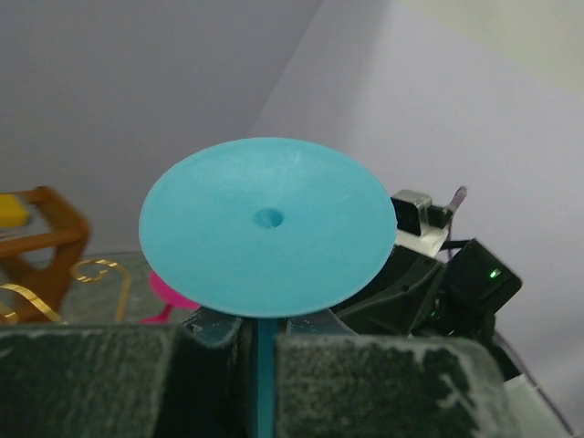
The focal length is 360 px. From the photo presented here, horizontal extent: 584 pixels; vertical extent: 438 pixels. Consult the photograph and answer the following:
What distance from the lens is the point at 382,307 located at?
31.5cm

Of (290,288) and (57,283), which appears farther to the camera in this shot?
(57,283)

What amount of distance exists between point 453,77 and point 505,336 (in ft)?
1.821

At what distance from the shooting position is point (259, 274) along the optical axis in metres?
0.091

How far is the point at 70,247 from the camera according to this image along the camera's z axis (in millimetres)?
491

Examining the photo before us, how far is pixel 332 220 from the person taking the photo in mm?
104

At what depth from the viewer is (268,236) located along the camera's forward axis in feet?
0.332

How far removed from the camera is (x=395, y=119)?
81.6 centimetres

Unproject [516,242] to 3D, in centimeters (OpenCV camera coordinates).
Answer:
(45.6, 4.2, 71.5)

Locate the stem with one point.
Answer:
(265,376)

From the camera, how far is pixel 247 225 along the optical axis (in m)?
0.104

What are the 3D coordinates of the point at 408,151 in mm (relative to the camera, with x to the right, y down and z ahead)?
(264, -157, 804)

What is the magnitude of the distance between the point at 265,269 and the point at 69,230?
476mm

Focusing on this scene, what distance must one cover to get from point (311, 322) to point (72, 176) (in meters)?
0.789

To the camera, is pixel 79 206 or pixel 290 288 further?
pixel 79 206

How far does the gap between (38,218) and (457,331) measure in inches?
21.44

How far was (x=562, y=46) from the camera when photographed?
68.8 centimetres
